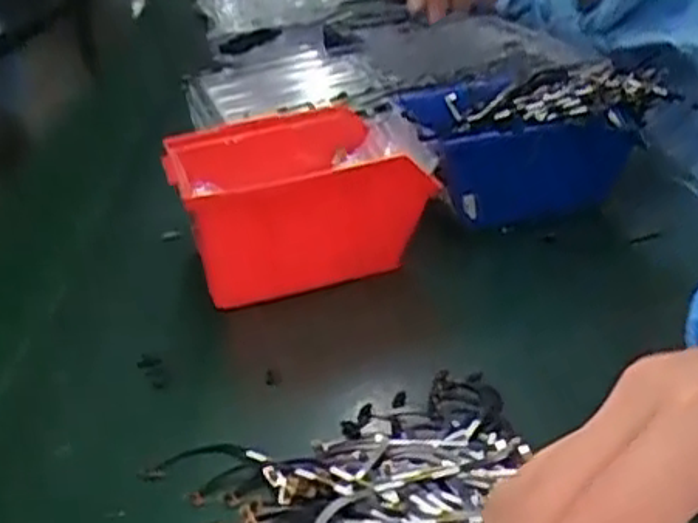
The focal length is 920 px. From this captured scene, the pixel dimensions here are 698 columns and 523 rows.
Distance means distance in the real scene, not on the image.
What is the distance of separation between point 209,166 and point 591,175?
0.23m

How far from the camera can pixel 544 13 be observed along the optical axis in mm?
842

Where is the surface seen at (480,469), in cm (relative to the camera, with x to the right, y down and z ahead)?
(4.7, 7.4, 32.8)

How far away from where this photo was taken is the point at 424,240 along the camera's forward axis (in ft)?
1.66

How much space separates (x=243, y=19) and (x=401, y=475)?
92.0 cm

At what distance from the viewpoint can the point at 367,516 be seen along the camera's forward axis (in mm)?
312

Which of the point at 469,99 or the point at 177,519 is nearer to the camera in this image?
the point at 177,519

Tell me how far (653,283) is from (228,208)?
0.29 metres

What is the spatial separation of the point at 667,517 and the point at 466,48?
584 millimetres

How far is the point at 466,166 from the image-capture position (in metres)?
0.49

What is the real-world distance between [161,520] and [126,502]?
0.02 meters

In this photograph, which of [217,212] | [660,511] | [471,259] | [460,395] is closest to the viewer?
[660,511]

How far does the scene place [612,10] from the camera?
70.7 centimetres

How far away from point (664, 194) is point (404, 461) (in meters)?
0.30

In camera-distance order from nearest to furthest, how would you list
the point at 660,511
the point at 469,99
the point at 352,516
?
the point at 660,511, the point at 352,516, the point at 469,99

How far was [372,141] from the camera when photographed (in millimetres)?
551

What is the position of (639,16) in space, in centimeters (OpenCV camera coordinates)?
(22.5, -19.0, 70.6)

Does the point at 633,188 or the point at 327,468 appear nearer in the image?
the point at 327,468

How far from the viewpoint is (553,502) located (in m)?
0.21

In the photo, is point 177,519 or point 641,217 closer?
point 177,519

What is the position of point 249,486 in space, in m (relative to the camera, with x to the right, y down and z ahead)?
(-0.037, 0.084, 0.348)

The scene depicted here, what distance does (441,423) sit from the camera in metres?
0.36

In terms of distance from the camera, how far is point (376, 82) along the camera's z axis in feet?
2.20
